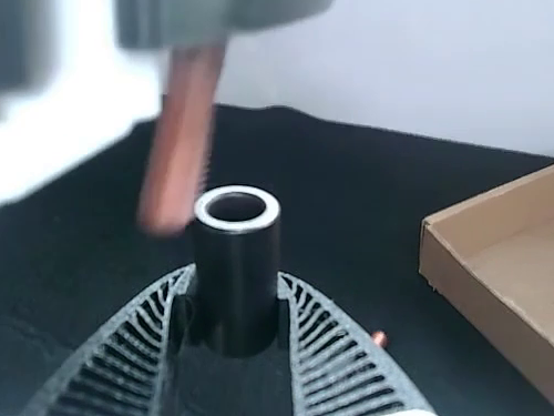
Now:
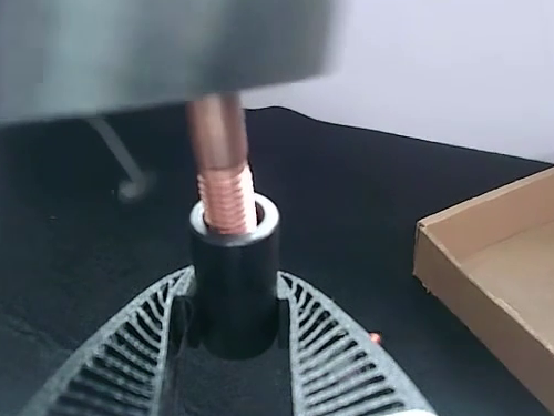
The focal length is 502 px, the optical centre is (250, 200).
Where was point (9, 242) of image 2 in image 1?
[13, 244]
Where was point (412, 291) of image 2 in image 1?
[417, 289]
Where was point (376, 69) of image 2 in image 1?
[379, 66]
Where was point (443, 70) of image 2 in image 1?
[447, 66]
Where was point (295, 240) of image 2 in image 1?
[298, 239]
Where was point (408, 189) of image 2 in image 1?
[412, 186]
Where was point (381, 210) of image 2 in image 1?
[386, 208]
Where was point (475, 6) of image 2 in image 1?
[479, 1]
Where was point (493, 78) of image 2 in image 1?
[498, 73]
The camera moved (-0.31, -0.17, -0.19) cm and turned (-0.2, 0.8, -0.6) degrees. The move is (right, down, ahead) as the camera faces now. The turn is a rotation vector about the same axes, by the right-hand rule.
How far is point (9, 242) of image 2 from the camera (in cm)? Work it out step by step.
Match in image 1: (13, 244)
Lens distortion: small
Corrected for the turn = (13, 244) rotated by (0.2, -0.8, 0.6) degrees = (4, 240)
Shift in x = 4 - 9 = -5 px, too small to triangulate
Depth ~ 42.1 cm
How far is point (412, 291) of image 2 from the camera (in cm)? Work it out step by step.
Match in image 1: (417, 289)
Lens distortion: small
Corrected for the turn = (417, 289) rotated by (0.2, -0.8, 0.6) degrees = (408, 288)
Shift in x = 408 - 412 = -4 px, too small to triangulate
Depth ~ 32.5 cm
